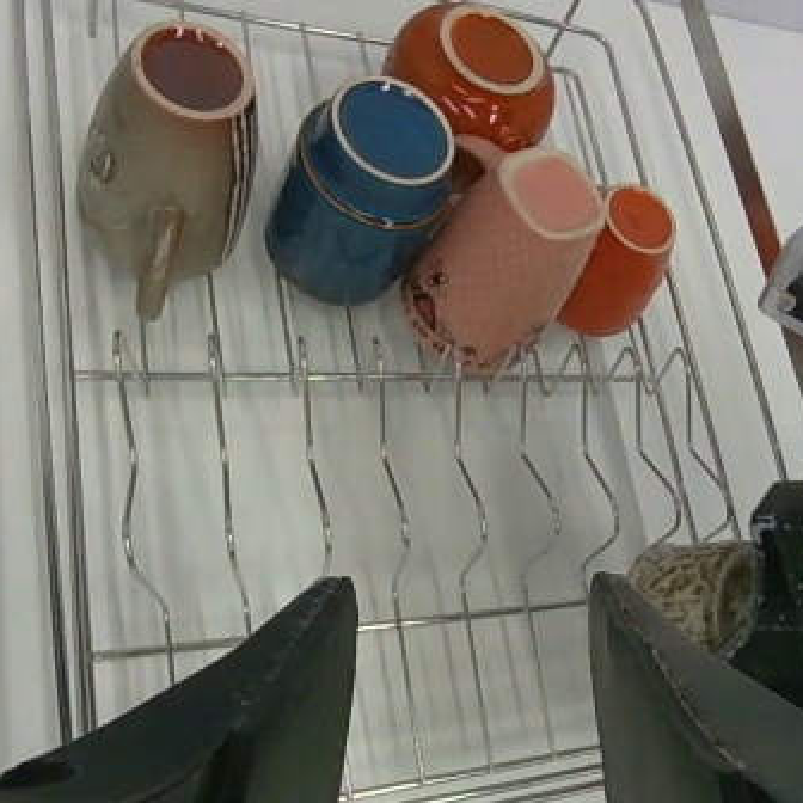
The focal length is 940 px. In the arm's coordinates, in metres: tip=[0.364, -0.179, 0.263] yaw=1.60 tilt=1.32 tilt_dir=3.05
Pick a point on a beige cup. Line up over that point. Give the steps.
Beige cup: at (168, 166)
Going straight down, the gripper lands at: (212, 770)
Error right in the picture ≈ -0.053 m
Error up in the picture ≈ 0.190 m
Picture right, in the arm's axes = (cos(yaw), sin(yaw)) = (cos(1.60), sin(1.60)) = (-0.029, 1.000)
Picture up, in the arm's axes = (-sin(yaw), cos(yaw)) = (-1.000, -0.029)
Move = error right × picture right + error up × picture up = -0.053 × (-0.029, 1.000) + 0.190 × (-1.000, -0.029) = (-0.188, -0.059) m
Target = tip + move = (0.364, -0.179) + (-0.188, -0.059) = (0.176, -0.238) m
Distance to move = √((-0.188)² + (-0.059)²) = 0.197 m
Already lined up (within 0.02 m)? 0.197 ≥ 0.02, so no
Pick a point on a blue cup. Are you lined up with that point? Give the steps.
Blue cup: at (364, 192)
Going straight down, the gripper lands at: (212, 770)
Error right in the picture ≈ 0.016 m
Error up in the picture ≈ 0.198 m
Picture right, in the arm's axes = (cos(yaw), sin(yaw)) = (cos(1.60), sin(1.60)) = (-0.029, 1.000)
Picture up, in the arm's axes = (-sin(yaw), cos(yaw)) = (-1.000, -0.029)
Move = error right × picture right + error up × picture up = 0.016 × (-0.029, 1.000) + 0.198 × (-1.000, -0.029) = (-0.198, 0.010) m
Target = tip + move = (0.364, -0.179) + (-0.198, 0.010) = (0.166, -0.169) m
Distance to move = √((-0.198)² + 0.010²) = 0.198 m
Lined up (within 0.02 m)? 0.198 ≥ 0.02, so no
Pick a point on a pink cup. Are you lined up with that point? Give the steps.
Pink cup: at (491, 280)
Going straight down, the gripper lands at: (212, 770)
Error right in the picture ≈ 0.073 m
Error up in the picture ≈ 0.183 m
Picture right, in the arm's axes = (cos(yaw), sin(yaw)) = (cos(1.60), sin(1.60)) = (-0.029, 1.000)
Picture up, in the arm's axes = (-sin(yaw), cos(yaw)) = (-1.000, -0.029)
Move = error right × picture right + error up × picture up = 0.073 × (-0.029, 1.000) + 0.183 × (-1.000, -0.029) = (-0.185, 0.068) m
Target = tip + move = (0.364, -0.179) + (-0.185, 0.068) = (0.179, -0.111) m
Distance to move = √((-0.185)² + 0.068²) = 0.197 m
Lined up (within 0.02 m)? 0.197 ≥ 0.02, so no
